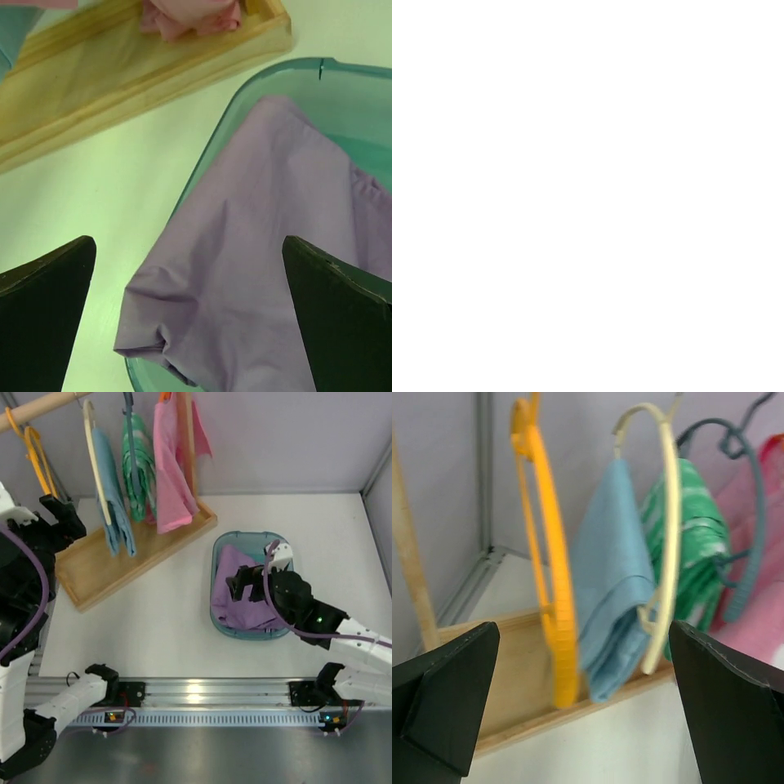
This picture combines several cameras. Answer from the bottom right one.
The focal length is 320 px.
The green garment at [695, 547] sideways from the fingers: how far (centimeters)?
It's 13.4 cm to the right.
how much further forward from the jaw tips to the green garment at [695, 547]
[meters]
0.203 m in the pointing direction.
